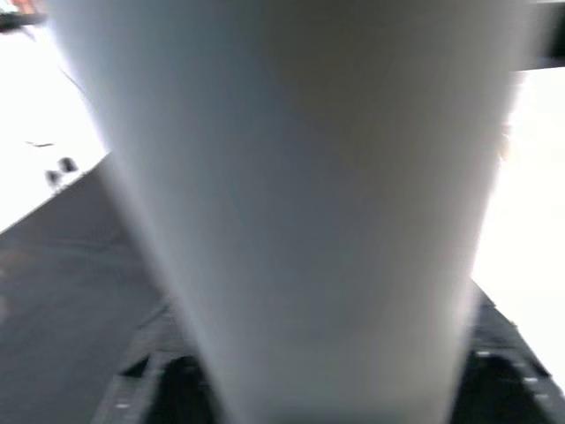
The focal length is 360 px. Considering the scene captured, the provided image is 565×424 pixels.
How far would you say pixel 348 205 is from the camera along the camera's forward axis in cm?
4.4

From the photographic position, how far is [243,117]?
38 mm

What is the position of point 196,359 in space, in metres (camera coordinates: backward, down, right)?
(-0.062, 0.026, -0.015)

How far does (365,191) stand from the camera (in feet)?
0.140

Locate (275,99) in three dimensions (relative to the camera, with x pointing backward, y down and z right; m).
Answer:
(-0.037, -0.011, -0.001)

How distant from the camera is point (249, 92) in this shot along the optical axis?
3.7 cm

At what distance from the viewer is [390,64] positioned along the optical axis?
3.7 cm

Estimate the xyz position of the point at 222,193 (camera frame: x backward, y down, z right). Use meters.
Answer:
(-0.045, -0.002, -0.008)

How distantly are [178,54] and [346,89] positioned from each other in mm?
18

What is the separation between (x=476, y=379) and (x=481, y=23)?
0.059m

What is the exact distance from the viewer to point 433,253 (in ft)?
0.166

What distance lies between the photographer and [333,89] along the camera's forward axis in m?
0.037

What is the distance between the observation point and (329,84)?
0.037m

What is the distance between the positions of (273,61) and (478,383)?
0.066 m

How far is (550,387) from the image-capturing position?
0.058 meters

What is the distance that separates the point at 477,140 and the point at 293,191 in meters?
0.025
